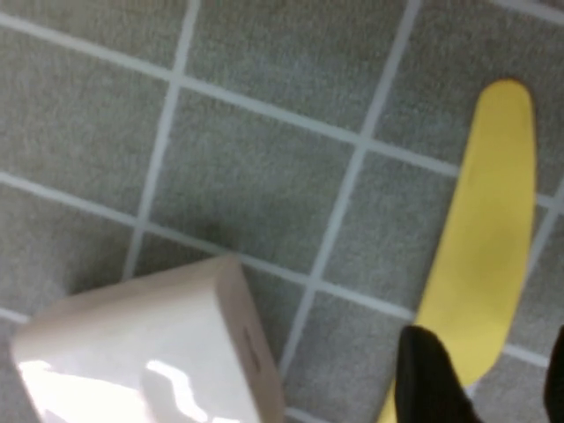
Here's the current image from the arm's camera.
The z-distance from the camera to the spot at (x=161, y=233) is 15.3 centimetres.
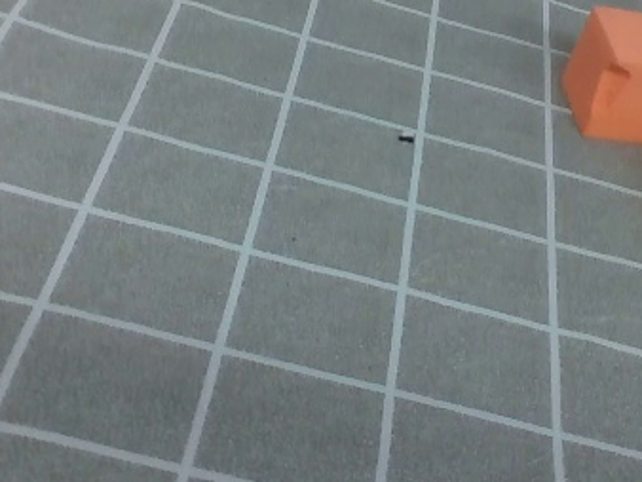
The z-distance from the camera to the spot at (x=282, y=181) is 38.7 centimetres.
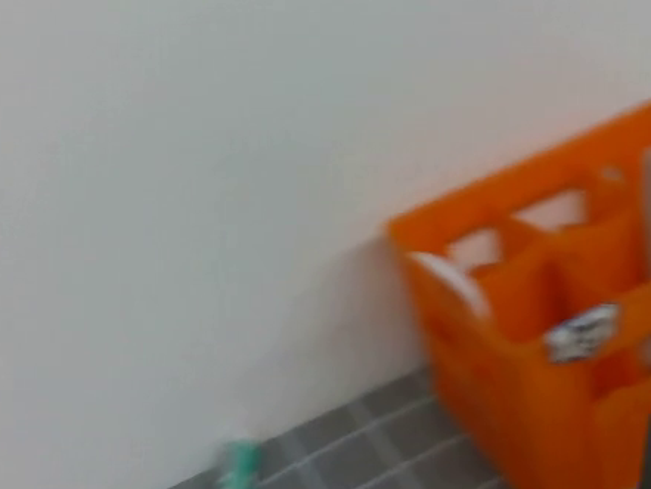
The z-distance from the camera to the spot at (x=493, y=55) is 52.9 centimetres.
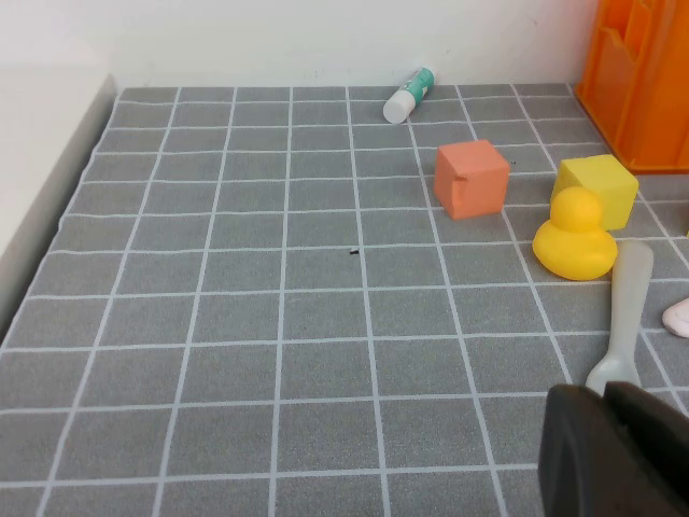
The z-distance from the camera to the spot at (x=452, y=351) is 35.5 centimetres.
